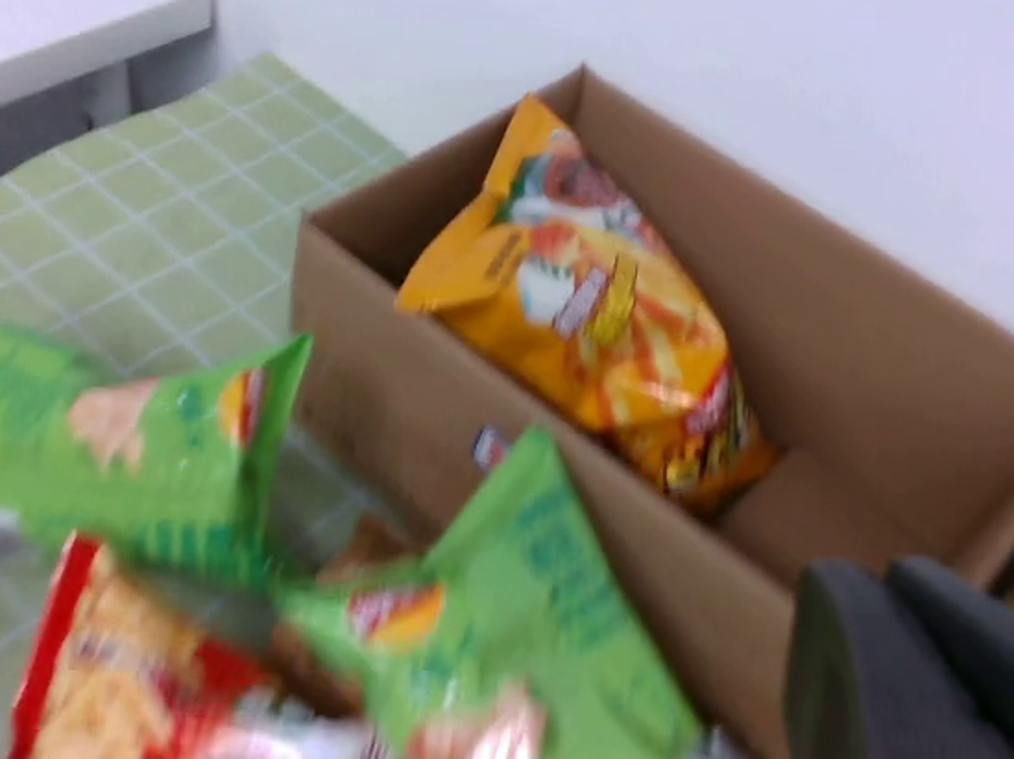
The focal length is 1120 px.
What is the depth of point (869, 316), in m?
0.551
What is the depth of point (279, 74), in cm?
77.8
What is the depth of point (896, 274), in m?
0.531
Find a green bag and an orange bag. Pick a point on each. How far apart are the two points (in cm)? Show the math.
Green bag: at (34, 449), depth ≈ 47.0 cm
Orange bag: at (551, 274), depth ≈ 50.9 cm
Difference across the image ≈ 23.3 cm
Depth difference = 50.9 − 47.0 = 3.9 cm
Straight-line distance = √(difference across the image² + depth difference²) = √(23.3² + 3.9²) = 23.6 cm
